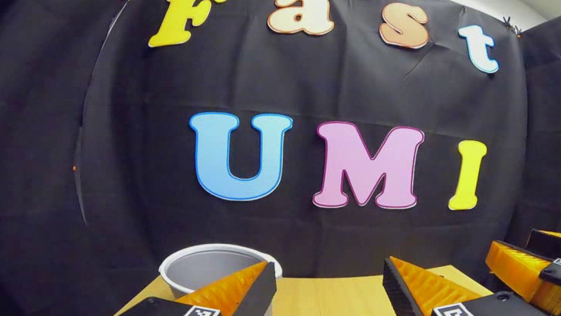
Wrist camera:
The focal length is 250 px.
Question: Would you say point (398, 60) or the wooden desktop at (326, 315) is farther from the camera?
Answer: point (398, 60)

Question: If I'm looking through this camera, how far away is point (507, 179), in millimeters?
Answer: 558 millimeters

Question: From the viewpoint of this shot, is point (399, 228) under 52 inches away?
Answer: yes

